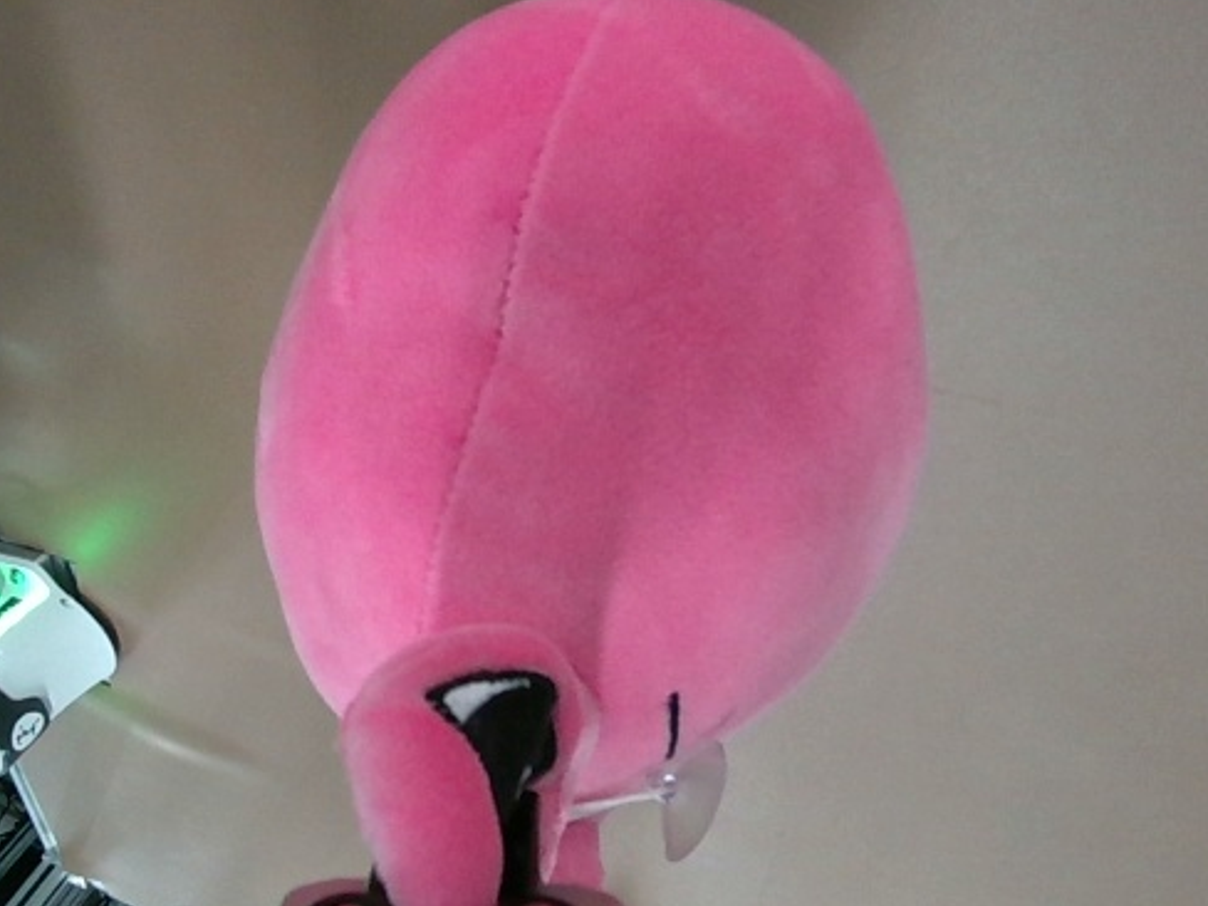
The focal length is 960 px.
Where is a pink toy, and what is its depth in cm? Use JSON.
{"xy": [595, 402], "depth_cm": 15.7}
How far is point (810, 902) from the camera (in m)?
0.800
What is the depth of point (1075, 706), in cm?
56.6
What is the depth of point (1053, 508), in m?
0.489
